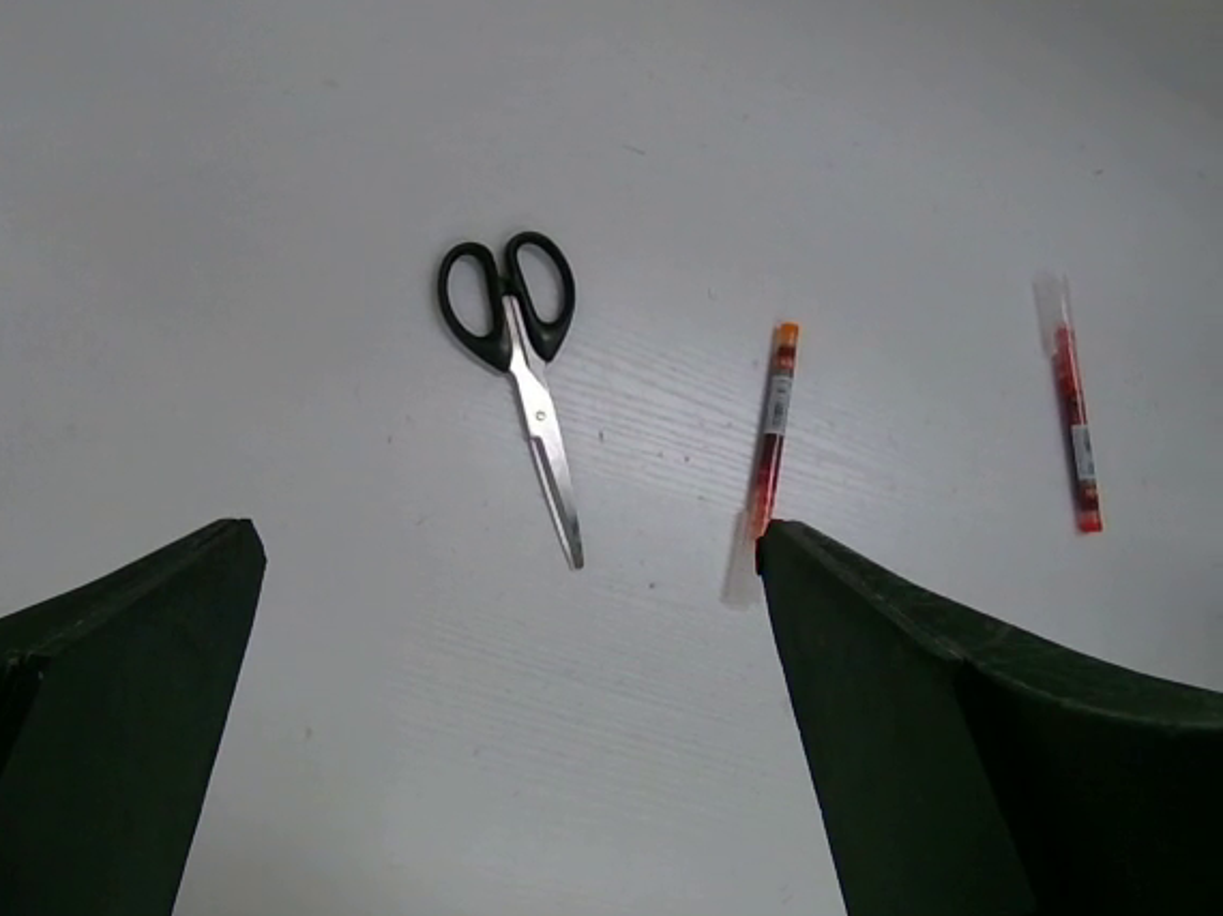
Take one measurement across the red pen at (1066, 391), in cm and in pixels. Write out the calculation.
True span ≈ 14.1 cm
Endpoints: (1049, 276), (1087, 531)
Span in the image = sqrt((1087 - 1049)^2 + (531 - 276)^2) = 258 px
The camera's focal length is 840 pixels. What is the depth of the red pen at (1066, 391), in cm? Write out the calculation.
Distance = focal length * true span / span in the image = 840 * 14.1 / 258 = 45.9 cm
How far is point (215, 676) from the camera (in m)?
0.129
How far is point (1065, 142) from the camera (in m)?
0.481
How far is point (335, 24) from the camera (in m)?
0.393
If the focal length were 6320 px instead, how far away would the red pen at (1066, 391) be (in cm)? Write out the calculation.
Distance = focal length * true span / span in the image = 6320 * 14.1 / 258 = 345.4 cm
